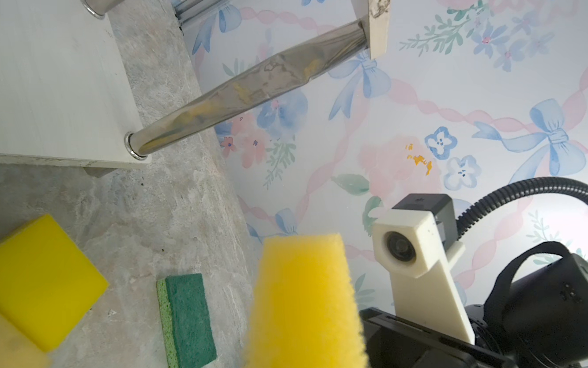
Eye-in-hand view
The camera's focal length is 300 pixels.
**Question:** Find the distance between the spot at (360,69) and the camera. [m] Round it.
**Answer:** 0.68 m

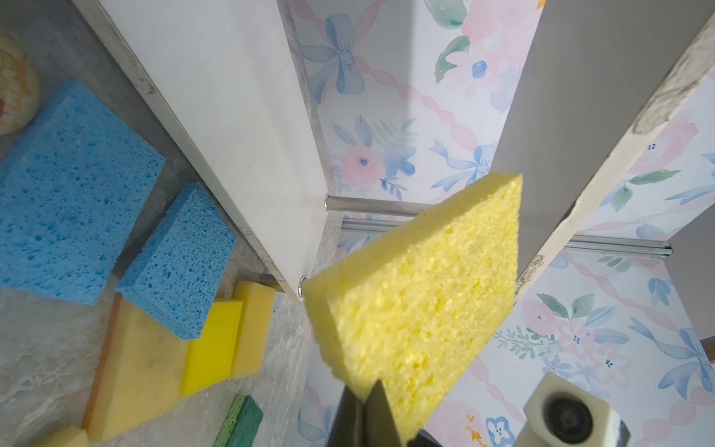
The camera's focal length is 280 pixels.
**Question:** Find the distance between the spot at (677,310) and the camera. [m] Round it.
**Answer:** 0.72 m

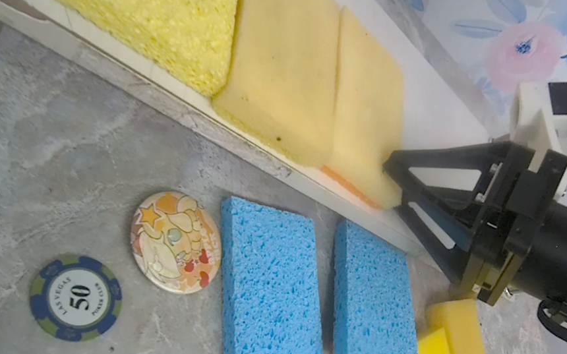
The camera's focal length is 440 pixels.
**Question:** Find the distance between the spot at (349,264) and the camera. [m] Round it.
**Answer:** 0.34 m

